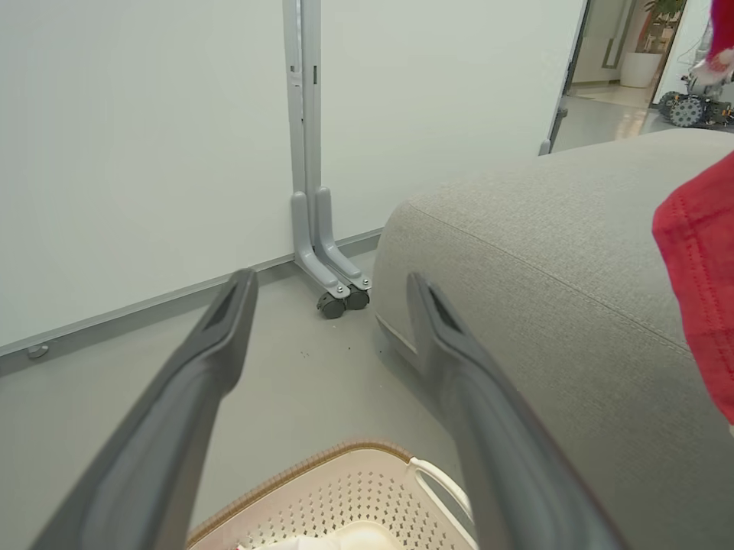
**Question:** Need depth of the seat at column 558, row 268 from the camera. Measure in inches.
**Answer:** 17.0 in

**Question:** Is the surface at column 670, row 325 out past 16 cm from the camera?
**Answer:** Yep

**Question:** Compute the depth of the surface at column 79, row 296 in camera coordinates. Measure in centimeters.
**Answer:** 63.6 cm

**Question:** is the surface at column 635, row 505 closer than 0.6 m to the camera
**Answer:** Yep

